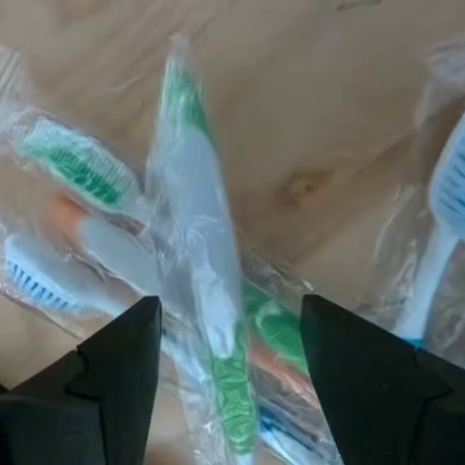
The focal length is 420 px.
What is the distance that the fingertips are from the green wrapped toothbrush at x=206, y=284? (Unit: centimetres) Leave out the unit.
1.1
